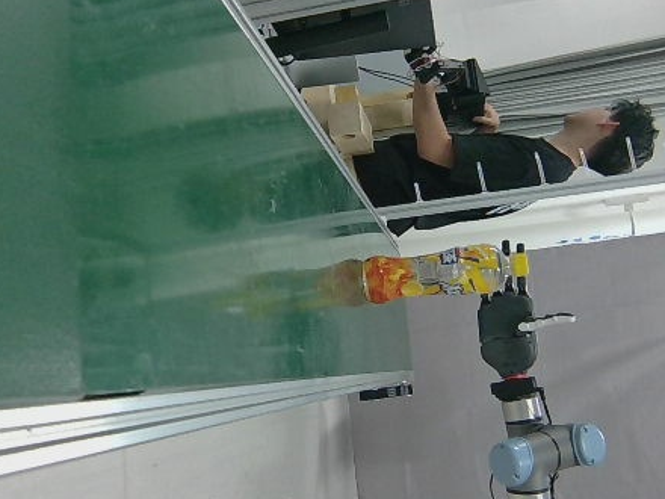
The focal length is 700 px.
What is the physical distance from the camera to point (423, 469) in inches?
67.76

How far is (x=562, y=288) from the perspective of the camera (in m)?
1.704

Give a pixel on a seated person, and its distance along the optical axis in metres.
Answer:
[511,151], 1.938 metres

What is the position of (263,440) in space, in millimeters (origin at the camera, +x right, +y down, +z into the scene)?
(-104, 289, 1066)

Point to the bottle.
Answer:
(443, 275)

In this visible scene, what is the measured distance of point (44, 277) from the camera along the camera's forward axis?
20.9cm

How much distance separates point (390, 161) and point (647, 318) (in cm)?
82.0

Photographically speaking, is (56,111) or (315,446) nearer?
(56,111)

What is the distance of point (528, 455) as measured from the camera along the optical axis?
1.201 metres

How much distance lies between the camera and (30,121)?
0.209 m

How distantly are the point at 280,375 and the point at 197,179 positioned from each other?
0.176 metres

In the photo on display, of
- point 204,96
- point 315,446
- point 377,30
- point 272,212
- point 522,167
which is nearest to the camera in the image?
point 204,96

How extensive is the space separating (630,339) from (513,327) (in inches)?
17.97

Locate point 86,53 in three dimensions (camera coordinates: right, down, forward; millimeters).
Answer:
(-88, -70, 248)

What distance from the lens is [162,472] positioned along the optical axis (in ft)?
2.425

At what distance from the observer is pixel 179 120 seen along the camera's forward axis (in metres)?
0.333

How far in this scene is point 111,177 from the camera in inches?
10.12

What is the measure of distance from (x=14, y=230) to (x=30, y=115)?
0.038 metres

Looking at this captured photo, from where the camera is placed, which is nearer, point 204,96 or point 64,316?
point 64,316
